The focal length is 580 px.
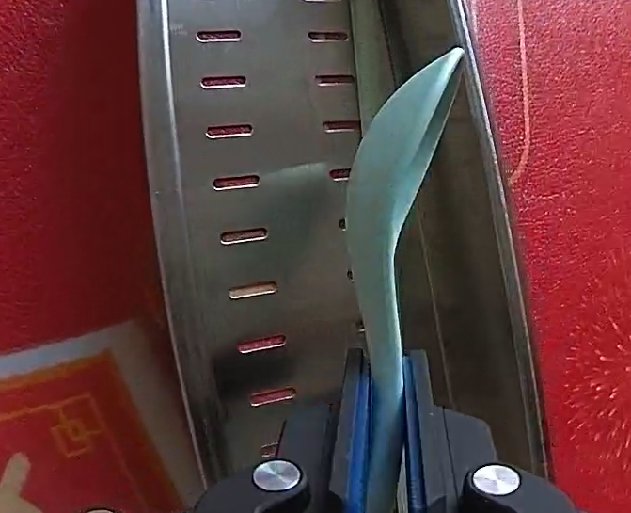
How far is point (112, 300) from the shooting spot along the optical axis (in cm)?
15.6

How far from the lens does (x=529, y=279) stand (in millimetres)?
205

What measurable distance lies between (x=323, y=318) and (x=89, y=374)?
0.235ft

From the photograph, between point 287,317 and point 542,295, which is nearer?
point 287,317

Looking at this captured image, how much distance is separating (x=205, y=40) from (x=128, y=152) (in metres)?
0.04

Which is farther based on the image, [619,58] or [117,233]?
[619,58]

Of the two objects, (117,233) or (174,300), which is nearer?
(174,300)

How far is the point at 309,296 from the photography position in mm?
175

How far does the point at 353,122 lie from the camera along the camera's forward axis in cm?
18.5

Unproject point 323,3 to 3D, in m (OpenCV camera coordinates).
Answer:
(0.001, -0.086, 0.186)

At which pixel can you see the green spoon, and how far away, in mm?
[388, 212], 121 mm

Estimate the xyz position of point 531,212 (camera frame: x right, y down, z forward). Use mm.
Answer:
(82, -16, 209)

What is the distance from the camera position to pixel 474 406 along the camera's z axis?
0.17m

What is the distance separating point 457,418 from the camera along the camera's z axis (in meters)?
0.10

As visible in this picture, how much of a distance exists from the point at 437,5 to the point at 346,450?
0.13m

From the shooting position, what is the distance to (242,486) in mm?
81

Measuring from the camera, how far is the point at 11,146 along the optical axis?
149 mm

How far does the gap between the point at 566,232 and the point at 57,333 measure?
185mm

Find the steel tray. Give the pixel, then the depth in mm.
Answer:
(158,118), 125 mm
